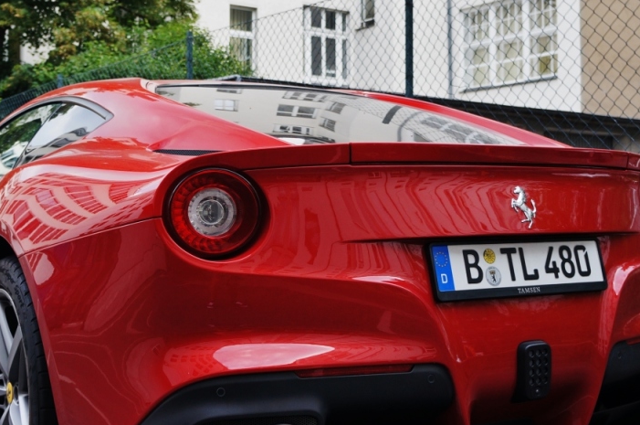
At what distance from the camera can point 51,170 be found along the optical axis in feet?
9.22

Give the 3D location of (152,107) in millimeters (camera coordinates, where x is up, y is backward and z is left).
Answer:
(306, -2812, 490)

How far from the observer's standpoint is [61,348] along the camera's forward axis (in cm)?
245

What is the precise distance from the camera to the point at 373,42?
1190 centimetres

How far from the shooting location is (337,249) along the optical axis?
2.32 m

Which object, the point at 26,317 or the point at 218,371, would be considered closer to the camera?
the point at 218,371

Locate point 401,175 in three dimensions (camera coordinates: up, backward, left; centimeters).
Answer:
(9, -242, -20)

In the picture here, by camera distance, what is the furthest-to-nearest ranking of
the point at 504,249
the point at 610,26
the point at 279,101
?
1. the point at 610,26
2. the point at 279,101
3. the point at 504,249

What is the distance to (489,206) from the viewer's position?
2.53 meters

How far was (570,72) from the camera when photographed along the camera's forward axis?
1853 centimetres

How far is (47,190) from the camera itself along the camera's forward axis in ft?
8.98

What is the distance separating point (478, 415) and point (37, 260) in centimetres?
124

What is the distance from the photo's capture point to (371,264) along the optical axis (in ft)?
7.68

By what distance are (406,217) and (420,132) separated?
1.87 ft

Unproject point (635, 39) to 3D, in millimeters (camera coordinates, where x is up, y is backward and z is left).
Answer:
(3211, -18424, -5866)

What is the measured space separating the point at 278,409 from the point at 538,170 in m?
0.99

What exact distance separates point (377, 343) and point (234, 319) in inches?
13.8

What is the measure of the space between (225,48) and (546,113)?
4.02 m

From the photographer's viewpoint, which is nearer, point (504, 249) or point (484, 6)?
point (504, 249)

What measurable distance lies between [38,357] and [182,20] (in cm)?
2039

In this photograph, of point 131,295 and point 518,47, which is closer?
point 131,295

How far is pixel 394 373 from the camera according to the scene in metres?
2.31

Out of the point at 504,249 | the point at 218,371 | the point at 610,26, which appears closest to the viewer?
the point at 218,371
